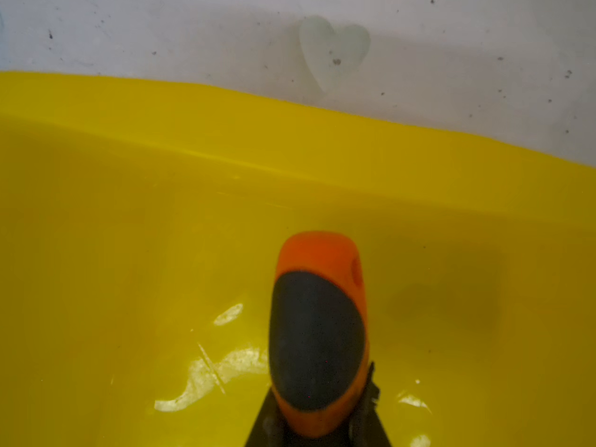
Check whether the camera can see an orange-and-black handle. Reply YES or NO. Answer: YES.
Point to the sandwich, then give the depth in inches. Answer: Not in this picture.
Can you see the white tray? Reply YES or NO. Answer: NO.
